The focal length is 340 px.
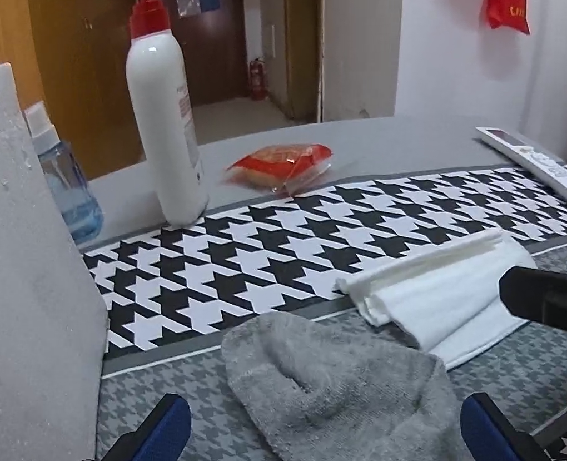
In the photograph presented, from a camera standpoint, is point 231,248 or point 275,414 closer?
point 275,414

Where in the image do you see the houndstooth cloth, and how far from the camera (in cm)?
(267, 267), 21.4 cm

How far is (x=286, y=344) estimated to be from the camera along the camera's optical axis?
0.139 meters

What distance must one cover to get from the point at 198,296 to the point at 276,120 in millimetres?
2777

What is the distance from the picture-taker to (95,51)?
153.2 centimetres

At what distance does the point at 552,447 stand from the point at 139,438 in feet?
0.565

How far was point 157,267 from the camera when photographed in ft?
0.743

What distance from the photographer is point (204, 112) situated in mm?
3272

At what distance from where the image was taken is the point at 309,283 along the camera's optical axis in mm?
200

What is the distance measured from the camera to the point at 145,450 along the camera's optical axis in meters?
0.073

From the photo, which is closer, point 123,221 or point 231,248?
point 231,248

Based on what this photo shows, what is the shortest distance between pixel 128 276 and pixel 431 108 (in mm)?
1359

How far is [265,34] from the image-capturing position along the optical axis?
2.996 metres

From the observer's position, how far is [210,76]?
3373 millimetres

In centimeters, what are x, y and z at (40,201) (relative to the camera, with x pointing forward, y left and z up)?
(13.3, 11.5, 2.0)

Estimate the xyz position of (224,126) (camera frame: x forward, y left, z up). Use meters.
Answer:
(2.808, 0.507, 0.896)

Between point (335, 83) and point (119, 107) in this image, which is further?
point (119, 107)

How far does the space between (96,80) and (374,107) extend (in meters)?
1.457
